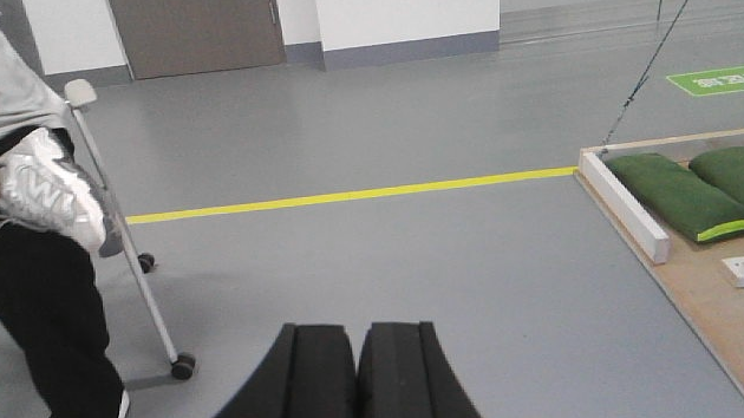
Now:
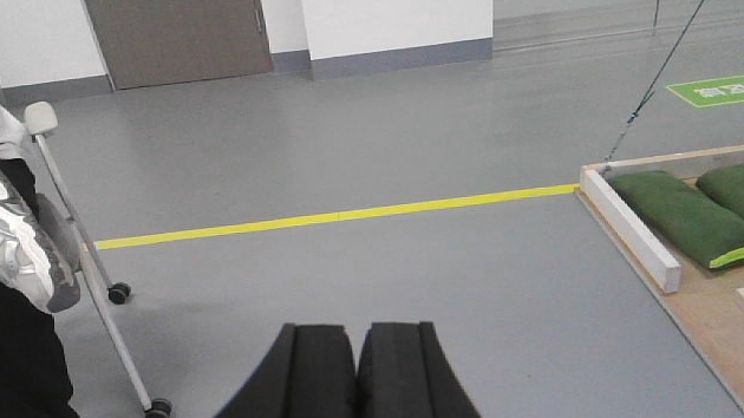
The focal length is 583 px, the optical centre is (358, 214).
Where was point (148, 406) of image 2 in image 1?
[174, 359]
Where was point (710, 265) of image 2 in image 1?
[697, 238]
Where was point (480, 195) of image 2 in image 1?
[483, 177]
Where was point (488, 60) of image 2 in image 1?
[495, 52]
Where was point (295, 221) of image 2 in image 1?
[308, 200]
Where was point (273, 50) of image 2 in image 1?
[286, 42]
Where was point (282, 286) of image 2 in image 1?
[296, 258]
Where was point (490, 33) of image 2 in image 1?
[497, 26]
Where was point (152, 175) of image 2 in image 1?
[172, 158]
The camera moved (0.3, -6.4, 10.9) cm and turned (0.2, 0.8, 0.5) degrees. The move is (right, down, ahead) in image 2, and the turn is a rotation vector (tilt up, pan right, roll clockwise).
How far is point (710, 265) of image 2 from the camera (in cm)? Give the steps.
Match in image 1: (697, 238)
Lens distortion: small
Corrected for the turn = (697, 238) rotated by (-0.2, -0.8, -0.5) degrees = (686, 237)
Shift in y = 237 - 265 = -28 px
Pixels from centre = 237 - 214 = 23 px
Depth = (focal length * move down - pixels from centre * move ahead) / shift = (583 * (-6.4) - 23 * 10.9) / (-28) = (-3731.2 - 250.7) / (-28) = -3981.9 / (-28) = 142.2 cm
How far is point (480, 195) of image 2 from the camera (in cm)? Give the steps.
Match in image 1: (483, 177)
Lens distortion: small
Corrected for the turn = (483, 177) rotated by (-0.2, -0.8, -0.5) degrees = (474, 178)
Shift in y = 178 - 195 = -17 px
Pixels from centre = 178 - 214 = -36 px
Depth = (focal length * move down - pixels from centre * move ahead) / shift = (583 * (-6.4) - (-36) * 10.9) / (-17) = (-3731.2 - (-392.4)) / (-17) = -3338.8 / (-17) = 196.4 cm
